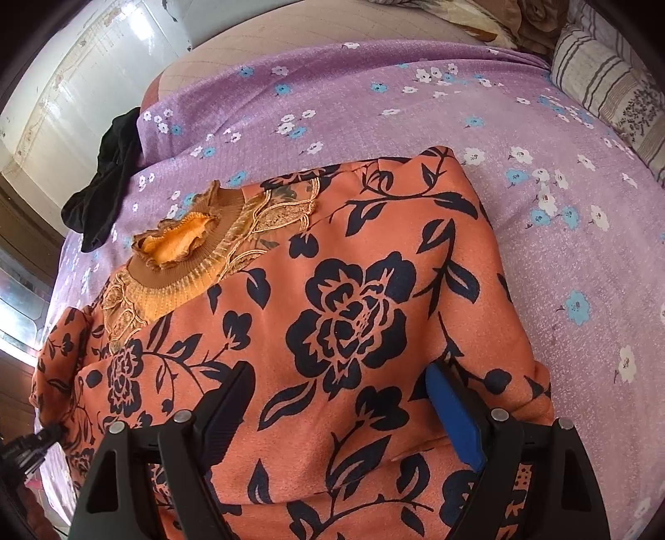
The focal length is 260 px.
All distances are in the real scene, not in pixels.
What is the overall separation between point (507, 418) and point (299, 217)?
0.573ft

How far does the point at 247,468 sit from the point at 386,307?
0.352 feet

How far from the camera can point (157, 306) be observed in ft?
0.615

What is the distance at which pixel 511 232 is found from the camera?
0.446 feet

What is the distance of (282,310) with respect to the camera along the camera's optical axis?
142 millimetres

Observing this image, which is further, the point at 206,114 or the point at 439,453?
the point at 206,114

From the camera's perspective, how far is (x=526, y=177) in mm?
149

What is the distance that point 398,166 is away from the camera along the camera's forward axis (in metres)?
0.165

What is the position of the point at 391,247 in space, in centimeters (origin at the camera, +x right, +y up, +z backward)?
(2.9, 2.4, -13.2)

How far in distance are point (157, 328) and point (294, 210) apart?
14.0 cm

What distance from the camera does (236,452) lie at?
0.111 metres

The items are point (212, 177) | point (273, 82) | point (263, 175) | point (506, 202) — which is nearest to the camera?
point (506, 202)

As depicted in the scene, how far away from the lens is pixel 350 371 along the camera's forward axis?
0.348 ft

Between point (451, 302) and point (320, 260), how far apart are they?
7.7 centimetres

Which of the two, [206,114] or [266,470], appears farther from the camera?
[206,114]

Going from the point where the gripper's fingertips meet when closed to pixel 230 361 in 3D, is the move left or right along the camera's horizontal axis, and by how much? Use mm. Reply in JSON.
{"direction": "left", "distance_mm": 62}

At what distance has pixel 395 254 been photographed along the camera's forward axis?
12.8 centimetres

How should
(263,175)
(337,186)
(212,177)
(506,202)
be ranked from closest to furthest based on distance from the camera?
(506,202) → (337,186) → (263,175) → (212,177)

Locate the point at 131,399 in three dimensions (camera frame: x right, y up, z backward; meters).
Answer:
(-0.161, -0.083, -0.137)

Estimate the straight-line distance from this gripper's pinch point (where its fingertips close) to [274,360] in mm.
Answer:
35

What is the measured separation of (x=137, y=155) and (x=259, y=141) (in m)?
0.359

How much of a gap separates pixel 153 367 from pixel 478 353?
20.5 centimetres

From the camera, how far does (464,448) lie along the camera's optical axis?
0.066 meters

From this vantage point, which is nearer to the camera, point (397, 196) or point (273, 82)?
point (397, 196)

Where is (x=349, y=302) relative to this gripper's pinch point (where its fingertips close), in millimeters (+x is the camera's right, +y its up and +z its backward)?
(6, 32, -5)

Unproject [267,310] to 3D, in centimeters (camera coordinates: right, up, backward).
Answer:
(-4.0, -1.0, -14.4)

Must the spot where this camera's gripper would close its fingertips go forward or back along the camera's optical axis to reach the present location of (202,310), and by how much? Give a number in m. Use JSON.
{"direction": "forward", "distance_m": 0.029}
